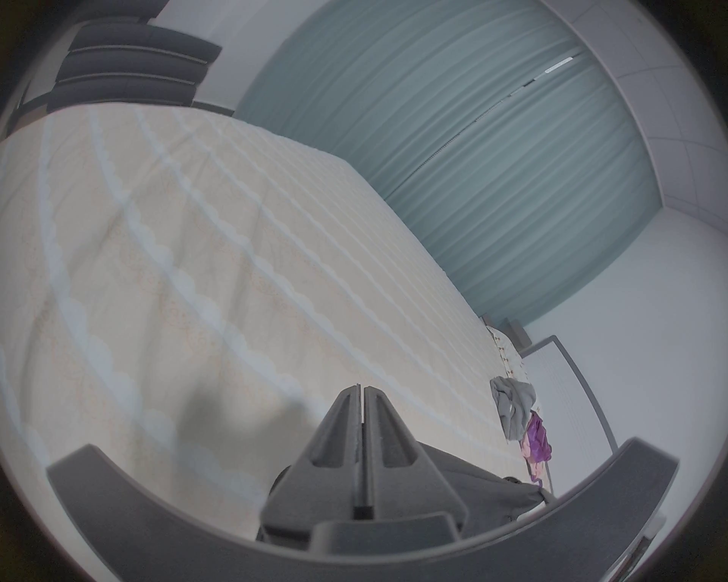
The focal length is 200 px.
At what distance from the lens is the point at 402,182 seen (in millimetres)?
1296

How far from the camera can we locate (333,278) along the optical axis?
264 millimetres

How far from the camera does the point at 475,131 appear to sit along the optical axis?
0.999 m

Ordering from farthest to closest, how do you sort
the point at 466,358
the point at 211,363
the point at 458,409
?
1. the point at 466,358
2. the point at 458,409
3. the point at 211,363

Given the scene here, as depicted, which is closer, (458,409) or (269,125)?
(458,409)

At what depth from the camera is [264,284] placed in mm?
174

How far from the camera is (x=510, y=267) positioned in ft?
4.549

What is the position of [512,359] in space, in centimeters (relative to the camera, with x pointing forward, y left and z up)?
(102.8, -94.8, -43.5)

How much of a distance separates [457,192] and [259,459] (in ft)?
5.197

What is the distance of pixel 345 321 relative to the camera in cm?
23.1

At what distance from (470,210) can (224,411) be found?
1.605 m

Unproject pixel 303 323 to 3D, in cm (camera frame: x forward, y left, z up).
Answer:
(18.4, 5.7, -3.0)

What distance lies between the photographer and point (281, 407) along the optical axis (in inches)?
4.87

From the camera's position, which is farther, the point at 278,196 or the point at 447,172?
the point at 447,172

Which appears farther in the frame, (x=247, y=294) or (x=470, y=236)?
(x=470, y=236)

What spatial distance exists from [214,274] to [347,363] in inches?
5.84

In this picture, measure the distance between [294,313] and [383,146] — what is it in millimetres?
1483

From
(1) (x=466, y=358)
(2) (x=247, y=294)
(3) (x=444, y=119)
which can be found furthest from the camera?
(3) (x=444, y=119)

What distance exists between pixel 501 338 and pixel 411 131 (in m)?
1.596

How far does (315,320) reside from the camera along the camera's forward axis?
19.7 centimetres

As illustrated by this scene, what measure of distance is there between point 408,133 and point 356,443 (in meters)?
1.600

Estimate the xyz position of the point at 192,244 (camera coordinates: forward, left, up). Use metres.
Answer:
(0.134, 0.146, 0.040)

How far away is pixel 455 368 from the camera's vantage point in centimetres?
40.8
